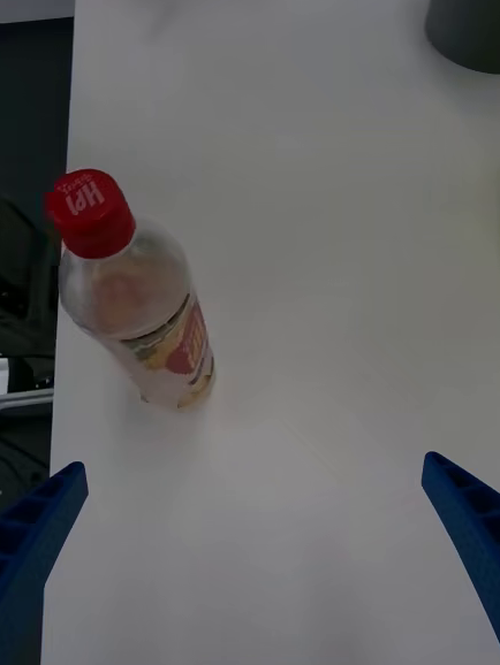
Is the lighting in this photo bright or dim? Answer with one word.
Dim
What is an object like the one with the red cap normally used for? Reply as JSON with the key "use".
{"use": "holding a drink"}
Any idea how far the spot at pixel (x=271, y=598) is from the spot at pixel (x=312, y=570) in centimetres?
3.3
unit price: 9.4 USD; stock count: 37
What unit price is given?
The unit price is 9.4 USD.
Straight-line distance, the spot at pixel (x=189, y=59) to the bottle at (x=136, y=306) in centimetres?
43.6
What margin of depth does the spot at pixel (x=271, y=598) have over the bottle at (x=136, y=306) in centimetres?
8.0
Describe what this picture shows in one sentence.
A clear plastic bottle with a red cap and a colourful label stands on a white table, with blue gripper fingers at the lower left and right edges.
